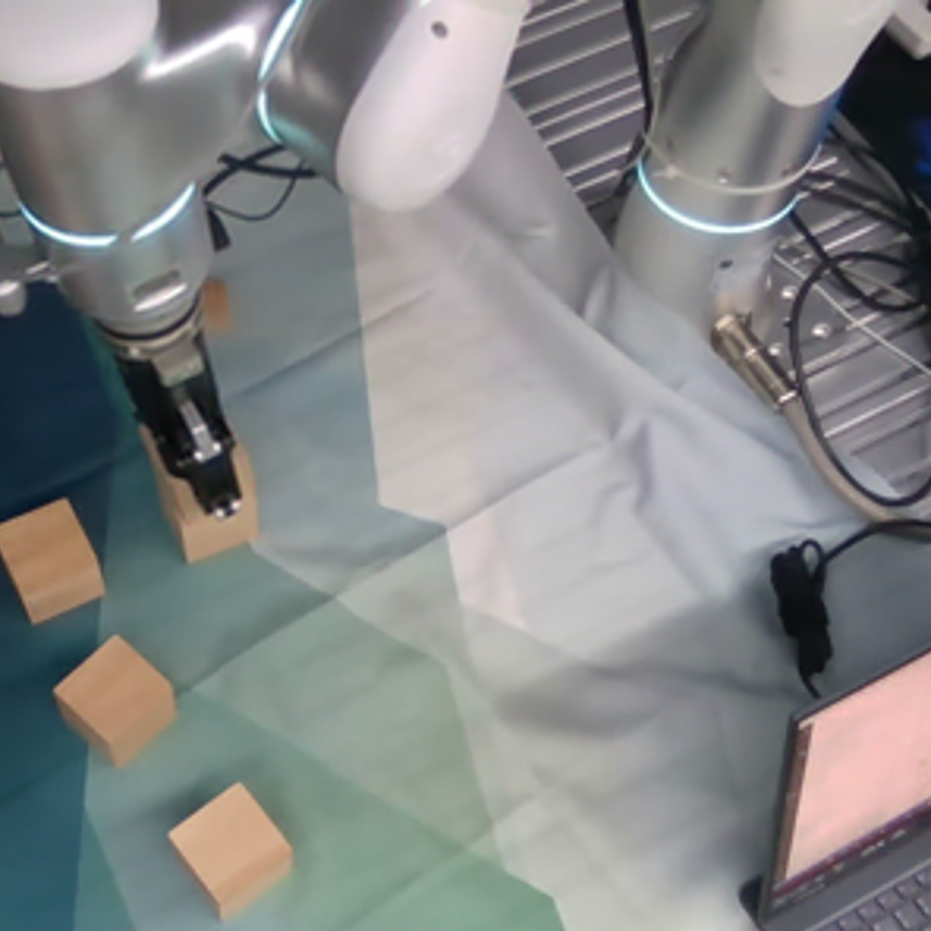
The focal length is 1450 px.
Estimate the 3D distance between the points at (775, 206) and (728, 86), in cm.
13.3
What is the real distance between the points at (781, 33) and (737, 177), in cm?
14.2
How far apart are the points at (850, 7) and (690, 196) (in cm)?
18.6
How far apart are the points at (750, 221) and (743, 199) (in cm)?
2.8
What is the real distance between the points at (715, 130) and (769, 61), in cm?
7.7
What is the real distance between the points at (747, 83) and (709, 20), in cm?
4.8
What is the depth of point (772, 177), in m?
1.037
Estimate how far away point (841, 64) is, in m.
0.959
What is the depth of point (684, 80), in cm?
100.1
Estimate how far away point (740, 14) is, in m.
0.915
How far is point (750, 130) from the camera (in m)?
0.992
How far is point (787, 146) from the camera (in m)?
1.012
